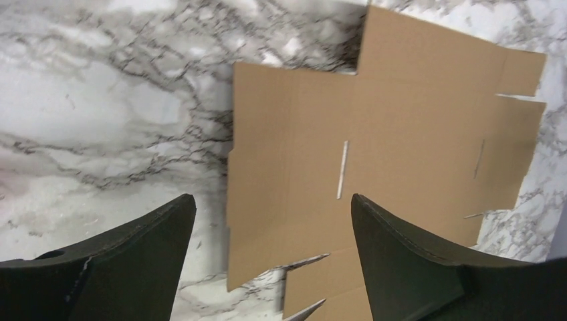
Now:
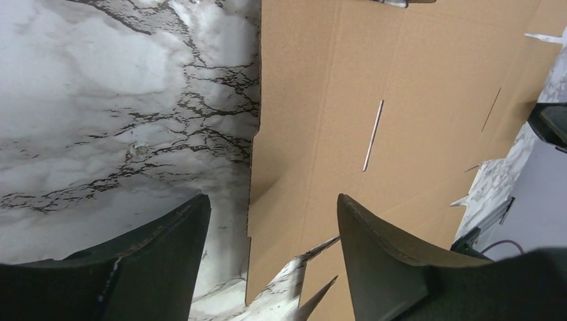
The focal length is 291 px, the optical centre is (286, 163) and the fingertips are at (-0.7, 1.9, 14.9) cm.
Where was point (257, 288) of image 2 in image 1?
[239, 281]
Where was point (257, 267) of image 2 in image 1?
[237, 258]
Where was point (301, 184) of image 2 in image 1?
[278, 200]
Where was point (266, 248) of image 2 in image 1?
[245, 243]
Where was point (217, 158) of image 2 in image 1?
[211, 170]
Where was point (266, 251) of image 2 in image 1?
[246, 246]
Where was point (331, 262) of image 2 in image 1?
[315, 282]
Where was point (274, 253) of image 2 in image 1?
[254, 250]
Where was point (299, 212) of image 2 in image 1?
[278, 224]
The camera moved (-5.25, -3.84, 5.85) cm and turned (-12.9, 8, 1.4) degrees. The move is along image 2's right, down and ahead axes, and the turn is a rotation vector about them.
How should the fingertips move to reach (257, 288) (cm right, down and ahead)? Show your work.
Same point in image 1: (239, 281)
Lens distortion: small
With the camera's turn undone = (239, 281) rotated by (12.9, -8, -1.4) degrees = (202, 214)
Disparity in y = 214 - 288 = -74 px
Pixels from centre = 214 - 163 = 51 px
Depth = (focal length · move down - pixels from centre · move ahead) / disparity = (291 · (-3.84) - 51 · 5.85) / (-74) = (-1117.44 - 298.35) / (-74) = -1415.79 / (-74) = 19.1 cm
Right of the camera = (x - centre x) · depth / focal length = (257 - 286) · 19.1 / 291 = -1.9 cm
Down from the camera = (y - centre y) · depth / focal length = (288 - 163) · 19.1 / 291 = 8.2 cm
Offset = (right, down, depth) - fingertips = (-1.9, 8.2, 19.1) - (-0.7, 1.9, 14.9) = (-1.2, 6.3, 4.2) cm
Between the fingers? no
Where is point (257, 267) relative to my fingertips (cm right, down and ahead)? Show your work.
Same point in image 1: (237, 258)
Lens distortion: small
With the camera's turn undone = (237, 258) rotated by (12.9, -8, -1.4) degrees = (199, 193)
Disparity in y = 193 - 267 = -74 px
Pixels from centre = 193 - 163 = 30 px
Depth = (focal length · move down - pixels from centre · move ahead) / disparity = (291 · (-3.84) - 30 · 5.85) / (-74) = (-1117.44 - 175.5) / (-74) = -1292.94 / (-74) = 17.5 cm
Right of the camera = (x - centre x) · depth / focal length = (257 - 286) · 17.5 / 291 = -1.7 cm
Down from the camera = (y - centre y) · depth / focal length = (267 - 163) · 17.5 / 291 = 6.3 cm
Offset = (right, down, depth) - fingertips = (-1.7, 6.3, 17.5) - (-0.7, 1.9, 14.9) = (-1.0, 4.4, 2.6) cm
Between the fingers? no
